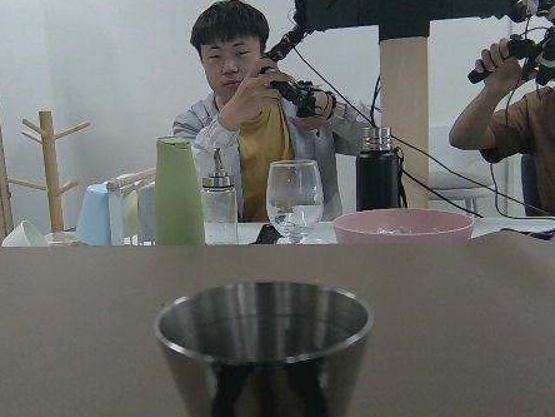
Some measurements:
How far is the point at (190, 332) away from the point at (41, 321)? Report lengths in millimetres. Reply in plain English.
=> ~386 millimeters
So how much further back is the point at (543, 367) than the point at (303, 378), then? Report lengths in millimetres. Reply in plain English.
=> About 255 millimeters.
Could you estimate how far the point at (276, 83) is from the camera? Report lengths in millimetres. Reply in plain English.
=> It's about 1164 millimeters away.
